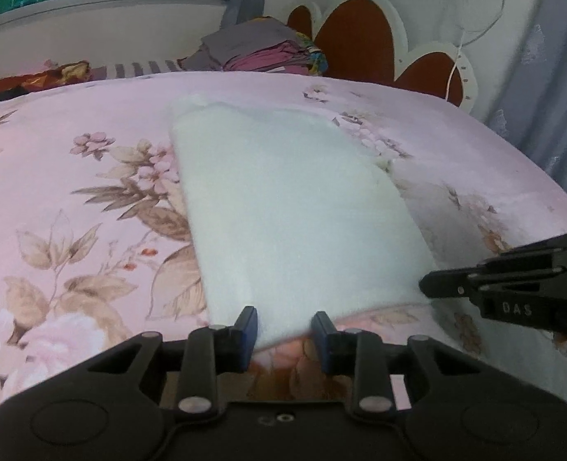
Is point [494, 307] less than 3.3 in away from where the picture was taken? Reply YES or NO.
NO
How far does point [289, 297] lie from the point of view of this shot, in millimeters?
About 177 mm
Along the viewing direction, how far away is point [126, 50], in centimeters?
About 142.6 cm
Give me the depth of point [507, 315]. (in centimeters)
About 13.0 cm
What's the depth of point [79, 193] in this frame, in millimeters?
About 211 mm
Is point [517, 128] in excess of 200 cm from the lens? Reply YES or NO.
NO
